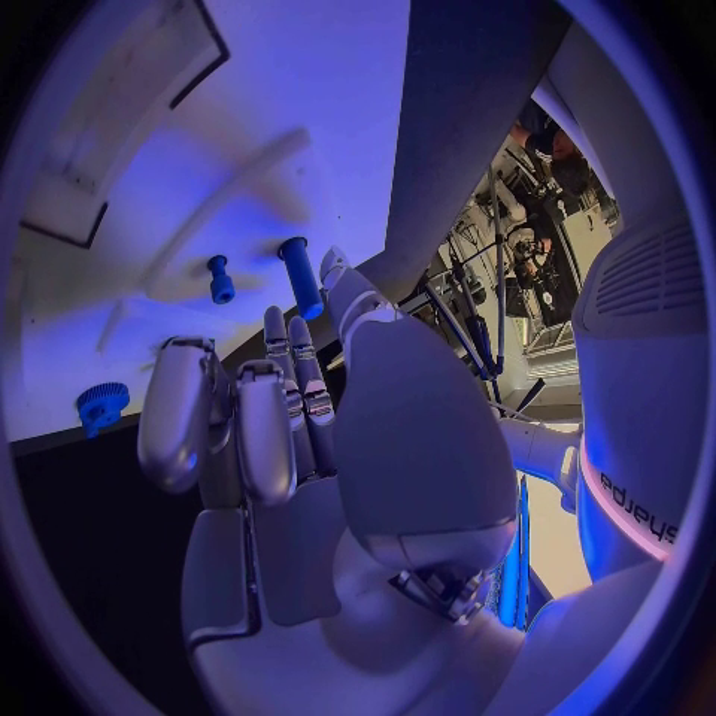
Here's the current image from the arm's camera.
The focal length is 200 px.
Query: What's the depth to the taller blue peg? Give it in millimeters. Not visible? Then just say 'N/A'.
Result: 118 mm
